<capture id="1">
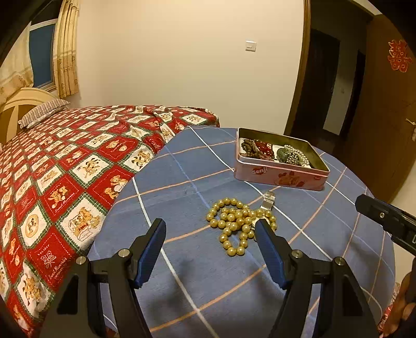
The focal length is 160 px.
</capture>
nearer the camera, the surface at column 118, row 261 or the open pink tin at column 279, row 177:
The surface at column 118, row 261
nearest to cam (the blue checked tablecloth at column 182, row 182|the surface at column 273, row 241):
The surface at column 273, row 241
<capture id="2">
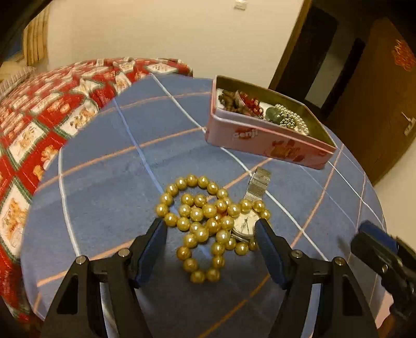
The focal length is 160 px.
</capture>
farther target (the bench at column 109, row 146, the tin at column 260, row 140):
The tin
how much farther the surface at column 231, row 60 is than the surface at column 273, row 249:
38 inches
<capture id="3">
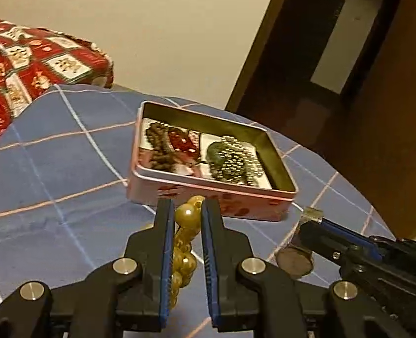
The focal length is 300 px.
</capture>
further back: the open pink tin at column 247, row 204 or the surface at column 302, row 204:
The surface at column 302, row 204
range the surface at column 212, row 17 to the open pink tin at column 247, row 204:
49 inches
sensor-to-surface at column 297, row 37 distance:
113 inches
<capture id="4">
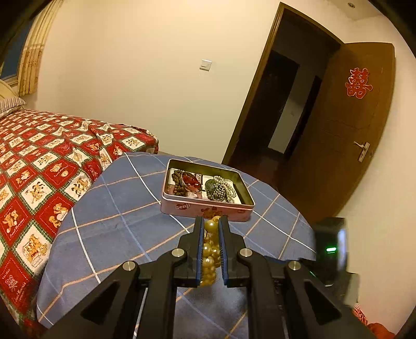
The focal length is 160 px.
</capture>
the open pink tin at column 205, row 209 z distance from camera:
12 inches
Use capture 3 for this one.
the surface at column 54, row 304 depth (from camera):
3 inches
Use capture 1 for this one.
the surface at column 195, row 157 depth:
13 inches
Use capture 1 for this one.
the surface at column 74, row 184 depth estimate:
9 inches
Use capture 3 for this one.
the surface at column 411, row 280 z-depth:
5 inches
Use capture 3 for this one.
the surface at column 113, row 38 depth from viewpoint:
55 inches
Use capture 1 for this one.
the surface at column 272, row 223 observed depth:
8 inches
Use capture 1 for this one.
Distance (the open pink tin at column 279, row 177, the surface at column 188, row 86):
57 inches
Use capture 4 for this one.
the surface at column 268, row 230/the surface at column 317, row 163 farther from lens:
The surface at column 317, row 163
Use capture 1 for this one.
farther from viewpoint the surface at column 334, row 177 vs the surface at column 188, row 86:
The surface at column 188, row 86
